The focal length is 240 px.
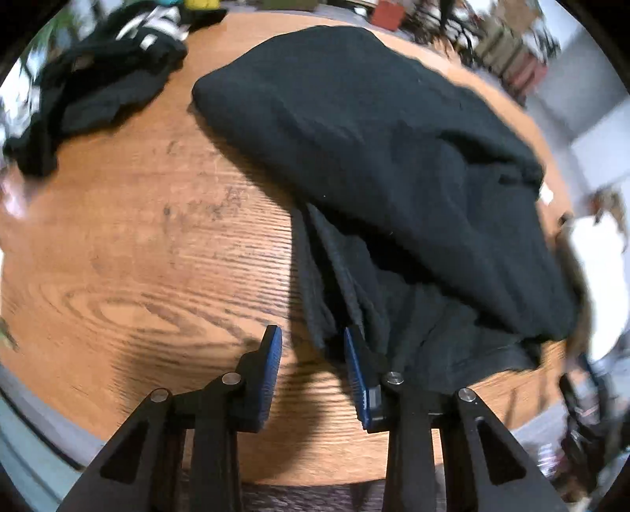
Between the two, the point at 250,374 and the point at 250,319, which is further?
the point at 250,319

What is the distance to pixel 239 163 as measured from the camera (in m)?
0.204

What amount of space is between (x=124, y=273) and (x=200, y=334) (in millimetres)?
94

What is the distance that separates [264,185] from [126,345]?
0.192 m

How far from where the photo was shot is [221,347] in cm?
17.1

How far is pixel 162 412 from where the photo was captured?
0.175 ft

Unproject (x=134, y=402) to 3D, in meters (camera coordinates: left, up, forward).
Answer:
(0.159, -0.123, 0.148)

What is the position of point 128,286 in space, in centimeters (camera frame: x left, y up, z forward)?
(16.2, -1.8, 16.9)

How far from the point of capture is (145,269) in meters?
0.174

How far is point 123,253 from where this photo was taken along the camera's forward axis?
0.568 feet

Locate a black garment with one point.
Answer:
[378,157]

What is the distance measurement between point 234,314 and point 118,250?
0.133 meters

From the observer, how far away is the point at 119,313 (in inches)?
6.40

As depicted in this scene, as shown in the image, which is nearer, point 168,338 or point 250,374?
point 250,374

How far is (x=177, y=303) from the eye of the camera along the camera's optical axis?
0.173 metres

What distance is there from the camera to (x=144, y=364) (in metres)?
0.157

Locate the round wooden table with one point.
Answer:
[138,244]

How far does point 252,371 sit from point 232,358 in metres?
0.103
